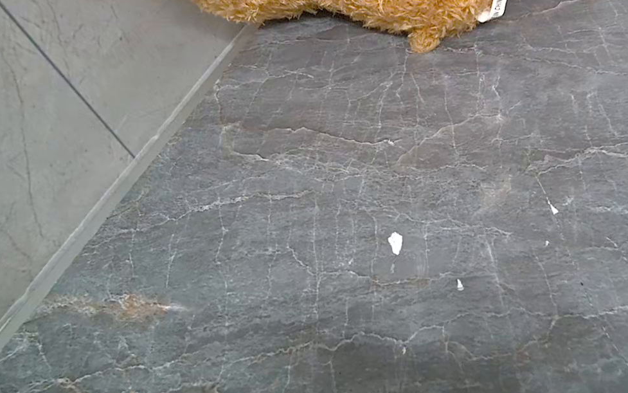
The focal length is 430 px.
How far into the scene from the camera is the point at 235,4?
0.895 feet

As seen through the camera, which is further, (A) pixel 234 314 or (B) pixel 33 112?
(B) pixel 33 112

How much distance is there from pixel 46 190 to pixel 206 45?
14.1cm

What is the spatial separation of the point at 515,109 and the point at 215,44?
9.64 inches

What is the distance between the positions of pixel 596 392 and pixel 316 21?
26.4 centimetres

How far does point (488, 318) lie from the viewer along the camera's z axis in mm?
153

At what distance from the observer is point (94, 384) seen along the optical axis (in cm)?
19.5

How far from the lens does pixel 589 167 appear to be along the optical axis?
0.174 metres

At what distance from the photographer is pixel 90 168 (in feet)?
1.024

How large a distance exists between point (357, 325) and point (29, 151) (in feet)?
0.706

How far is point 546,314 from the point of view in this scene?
14.6 cm

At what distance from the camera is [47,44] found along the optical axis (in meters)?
0.287

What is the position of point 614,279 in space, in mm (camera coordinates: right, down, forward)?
(114, 30, 143)

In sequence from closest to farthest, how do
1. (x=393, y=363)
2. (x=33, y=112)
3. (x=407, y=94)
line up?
(x=393, y=363)
(x=407, y=94)
(x=33, y=112)

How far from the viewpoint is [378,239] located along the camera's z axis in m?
0.189

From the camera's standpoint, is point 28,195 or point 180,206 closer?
point 180,206

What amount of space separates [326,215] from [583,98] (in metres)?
0.143

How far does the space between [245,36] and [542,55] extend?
8.07 inches

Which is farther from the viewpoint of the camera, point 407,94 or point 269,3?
point 269,3

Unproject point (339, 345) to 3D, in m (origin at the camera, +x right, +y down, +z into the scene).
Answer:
(0.011, 0.053, 0.168)

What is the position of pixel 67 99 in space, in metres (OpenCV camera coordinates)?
(-0.137, -0.054, 0.298)

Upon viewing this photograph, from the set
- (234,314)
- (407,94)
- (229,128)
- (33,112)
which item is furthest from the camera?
(33,112)

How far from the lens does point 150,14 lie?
32.7 centimetres
